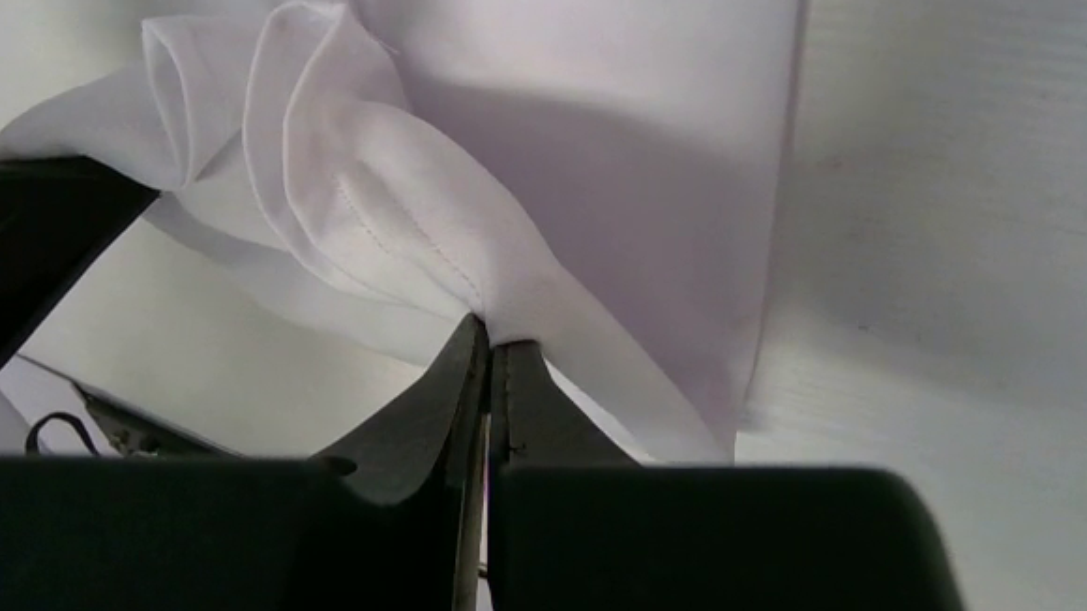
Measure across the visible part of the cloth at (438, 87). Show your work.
Physical size ≈ 16.5 cm
Endpoints: (144, 52), (782, 130)
Size in the image = √((782 − 144)² + (130 − 52)²) = 643 px
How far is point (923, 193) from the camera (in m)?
0.17
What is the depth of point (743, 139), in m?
0.19
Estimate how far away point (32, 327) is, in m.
0.20
